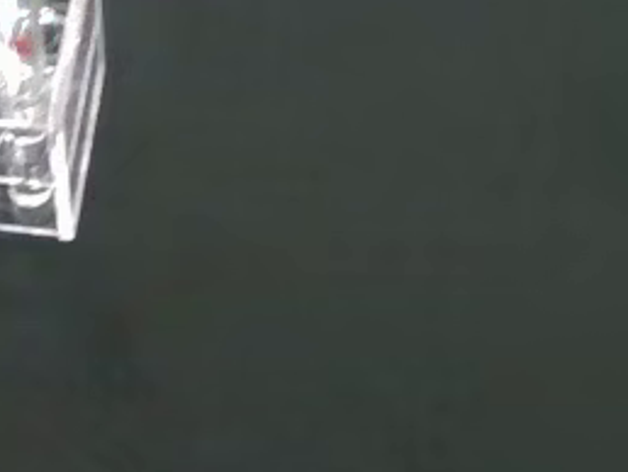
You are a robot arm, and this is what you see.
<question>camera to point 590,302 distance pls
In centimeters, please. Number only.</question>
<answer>54.0</answer>
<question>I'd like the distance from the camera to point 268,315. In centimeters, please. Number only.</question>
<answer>52.5</answer>
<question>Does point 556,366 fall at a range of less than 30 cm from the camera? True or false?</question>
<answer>false</answer>
